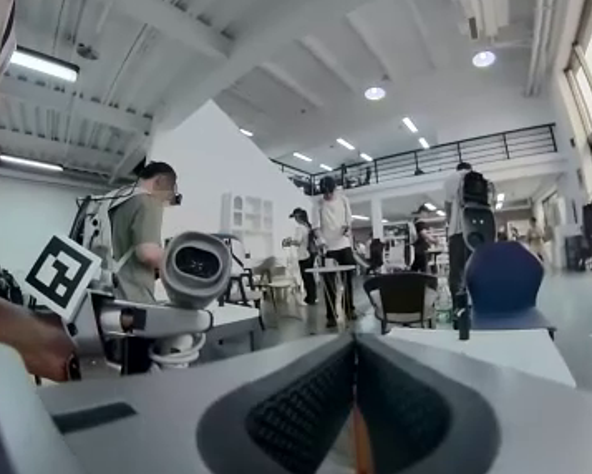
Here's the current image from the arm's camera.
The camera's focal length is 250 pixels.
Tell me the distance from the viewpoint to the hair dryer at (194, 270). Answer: Looks like 25.5 cm.
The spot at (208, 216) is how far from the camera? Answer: About 394.8 cm from the camera.
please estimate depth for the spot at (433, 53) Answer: It's 481.2 cm away.
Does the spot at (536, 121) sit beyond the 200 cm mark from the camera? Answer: yes
